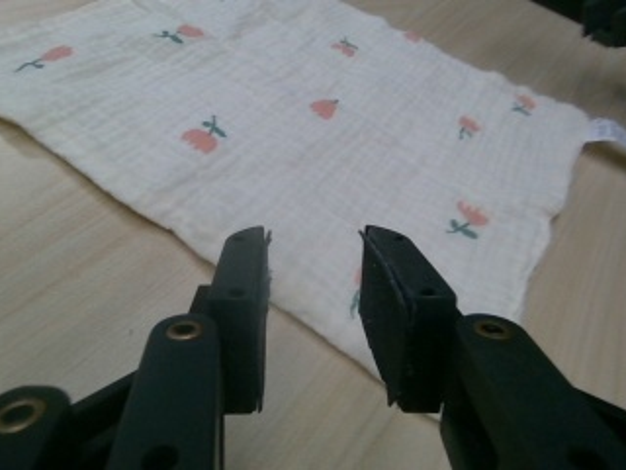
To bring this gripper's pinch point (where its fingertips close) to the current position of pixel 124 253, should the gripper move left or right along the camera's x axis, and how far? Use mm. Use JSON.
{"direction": "left", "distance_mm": 69}

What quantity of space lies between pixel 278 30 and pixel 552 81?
0.767 ft

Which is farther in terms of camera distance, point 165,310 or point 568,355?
point 568,355

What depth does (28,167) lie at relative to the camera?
162 mm

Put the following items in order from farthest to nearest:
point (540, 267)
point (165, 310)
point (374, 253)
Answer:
point (540, 267), point (165, 310), point (374, 253)

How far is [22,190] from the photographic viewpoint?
0.509ft

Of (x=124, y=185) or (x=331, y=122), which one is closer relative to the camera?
(x=124, y=185)

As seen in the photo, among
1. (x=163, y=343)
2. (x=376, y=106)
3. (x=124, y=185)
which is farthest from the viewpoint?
(x=376, y=106)

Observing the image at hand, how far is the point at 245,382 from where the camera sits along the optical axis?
0.072 m

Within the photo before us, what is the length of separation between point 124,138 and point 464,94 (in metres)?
0.234

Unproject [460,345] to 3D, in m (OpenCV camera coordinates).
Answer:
(0.023, 0.018, 0.070)

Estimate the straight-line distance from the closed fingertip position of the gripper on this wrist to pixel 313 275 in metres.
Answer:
0.059

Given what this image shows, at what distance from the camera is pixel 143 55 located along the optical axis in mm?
232

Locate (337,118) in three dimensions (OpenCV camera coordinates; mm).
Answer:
(14, -67, 246)

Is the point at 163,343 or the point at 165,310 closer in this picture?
the point at 163,343

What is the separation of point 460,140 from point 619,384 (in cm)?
15.1

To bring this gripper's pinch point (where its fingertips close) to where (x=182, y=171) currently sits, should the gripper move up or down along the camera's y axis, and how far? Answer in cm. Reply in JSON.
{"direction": "up", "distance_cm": 3.6}

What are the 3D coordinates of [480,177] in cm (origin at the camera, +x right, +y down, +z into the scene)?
(9.4, -3.3, 24.9)

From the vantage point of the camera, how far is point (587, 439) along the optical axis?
0.170 ft

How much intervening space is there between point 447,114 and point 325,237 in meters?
0.150

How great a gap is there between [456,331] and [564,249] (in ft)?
0.619

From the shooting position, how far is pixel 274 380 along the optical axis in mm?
140

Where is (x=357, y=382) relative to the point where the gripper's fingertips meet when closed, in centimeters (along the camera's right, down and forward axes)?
(1.6, 4.3, 3.4)

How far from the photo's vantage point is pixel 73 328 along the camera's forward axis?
0.130 m

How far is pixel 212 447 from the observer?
0.152ft

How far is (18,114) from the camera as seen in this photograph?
17.6 cm

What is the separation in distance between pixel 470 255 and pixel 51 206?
182 mm
